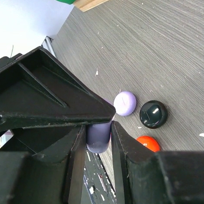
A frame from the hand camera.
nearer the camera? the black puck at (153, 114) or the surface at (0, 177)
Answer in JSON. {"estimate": "surface at (0, 177)"}
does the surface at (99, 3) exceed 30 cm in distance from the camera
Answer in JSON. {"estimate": true}
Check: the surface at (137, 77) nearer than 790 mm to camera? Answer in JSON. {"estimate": true}
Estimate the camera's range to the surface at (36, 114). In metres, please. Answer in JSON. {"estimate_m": 0.111}
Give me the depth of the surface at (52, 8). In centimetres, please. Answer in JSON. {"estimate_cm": 62.3}
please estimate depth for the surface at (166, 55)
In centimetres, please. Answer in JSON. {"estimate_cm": 31.4}
